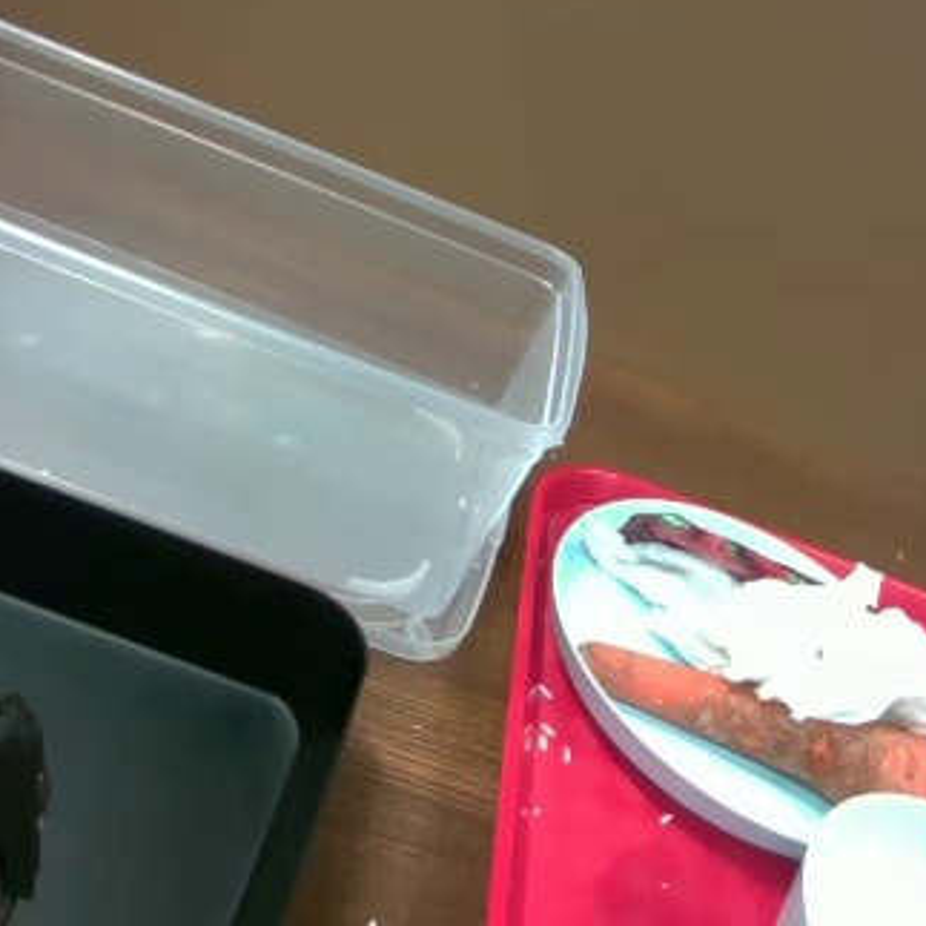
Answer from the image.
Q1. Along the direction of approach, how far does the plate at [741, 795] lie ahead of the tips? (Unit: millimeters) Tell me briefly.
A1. 168 millimetres along the approach axis.

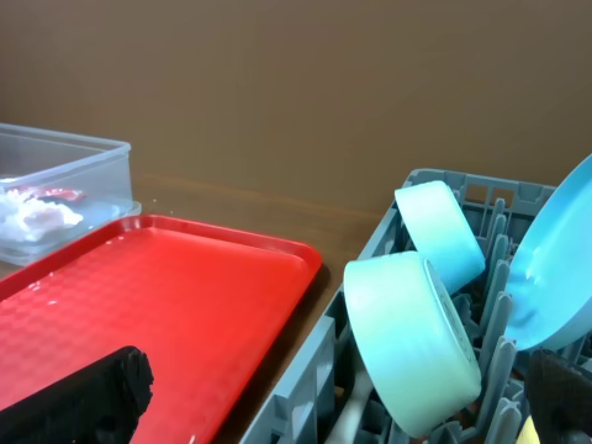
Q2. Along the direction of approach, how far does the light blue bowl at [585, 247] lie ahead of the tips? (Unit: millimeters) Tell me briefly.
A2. 230 millimetres along the approach axis.

